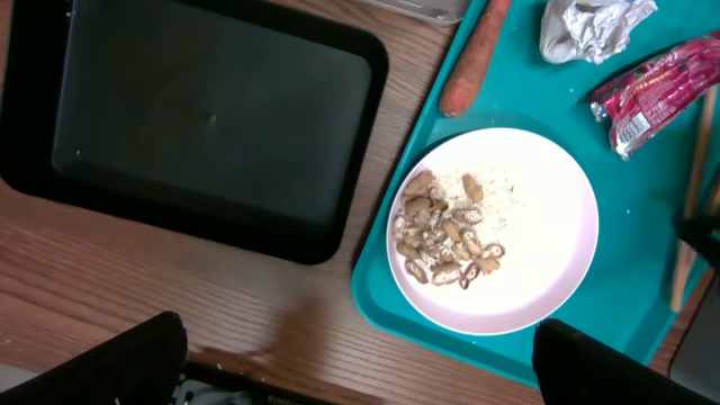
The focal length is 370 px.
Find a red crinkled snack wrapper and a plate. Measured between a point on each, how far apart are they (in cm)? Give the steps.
Red crinkled snack wrapper: pixel (648, 95), depth ≈ 29.3 cm
Plate: pixel (538, 206), depth ≈ 32.7 cm
Difference in the image plane ≈ 11.7 cm
Depth difference = 32.7 - 29.3 = 3.4 cm
Total distance = √(difference in the image plane² + depth difference²) = √(11.7² + 3.4²) = 12.2 cm
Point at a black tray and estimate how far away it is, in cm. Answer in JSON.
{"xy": [191, 105], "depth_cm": 30.5}
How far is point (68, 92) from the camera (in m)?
0.299
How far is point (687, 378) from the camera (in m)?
0.355
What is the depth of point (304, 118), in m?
0.311
